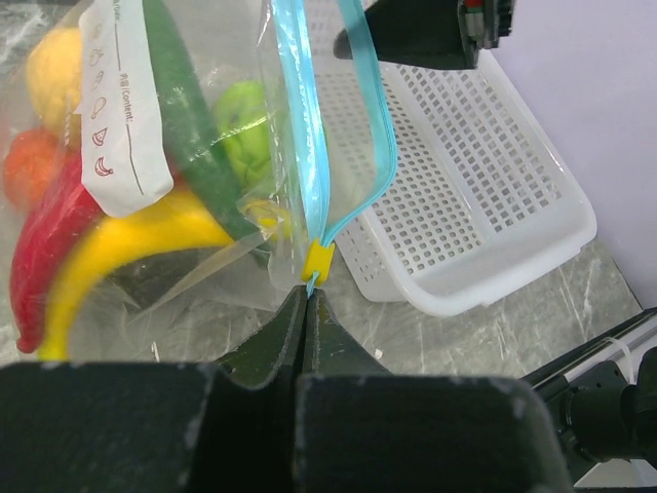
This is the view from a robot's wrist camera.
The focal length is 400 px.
Taking the point at (121,399) as the reference, how far behind it is the point at (66,258) in depth?
Answer: 12.9cm
Please compare the point at (506,127) and the point at (297,210) and say which is nearer to the camera.
Answer: the point at (297,210)
how far away is the point at (319,161) from the camera in this shot
Answer: 14.6cm
Identify whichever of the point at (619,431) and the point at (79,70) lies farther from the camera.
Answer: the point at (619,431)
